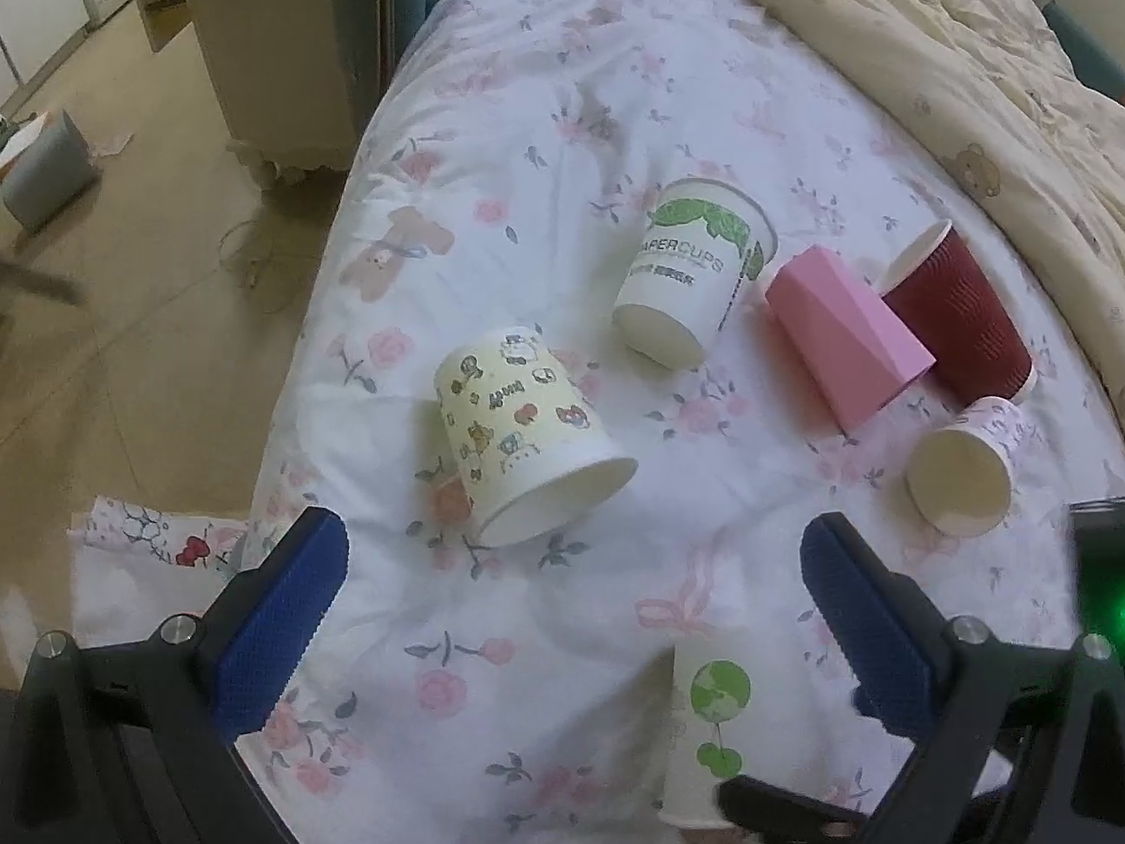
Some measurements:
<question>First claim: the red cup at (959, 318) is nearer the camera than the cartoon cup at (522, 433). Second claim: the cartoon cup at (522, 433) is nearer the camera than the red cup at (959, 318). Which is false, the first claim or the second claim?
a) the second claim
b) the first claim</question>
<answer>b</answer>
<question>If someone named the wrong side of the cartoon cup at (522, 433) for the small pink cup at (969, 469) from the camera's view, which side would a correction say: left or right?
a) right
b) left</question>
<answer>a</answer>
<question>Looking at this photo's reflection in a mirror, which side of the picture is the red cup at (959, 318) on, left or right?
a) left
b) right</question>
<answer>a</answer>
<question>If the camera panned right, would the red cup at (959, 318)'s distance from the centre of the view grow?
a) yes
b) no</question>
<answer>b</answer>
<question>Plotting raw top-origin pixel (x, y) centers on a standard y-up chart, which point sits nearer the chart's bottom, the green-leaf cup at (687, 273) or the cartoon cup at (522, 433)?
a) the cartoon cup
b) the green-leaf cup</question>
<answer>b</answer>
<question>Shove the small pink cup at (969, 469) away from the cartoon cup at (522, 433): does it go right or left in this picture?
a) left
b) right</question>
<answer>b</answer>
